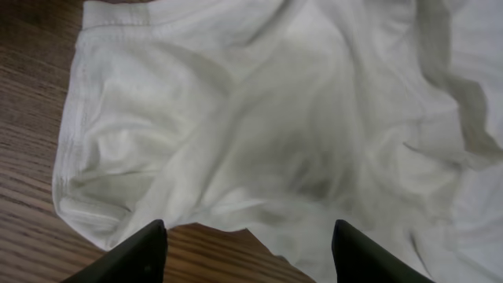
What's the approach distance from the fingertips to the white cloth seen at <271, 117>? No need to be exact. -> Around 8cm forward.
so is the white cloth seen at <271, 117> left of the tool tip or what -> no
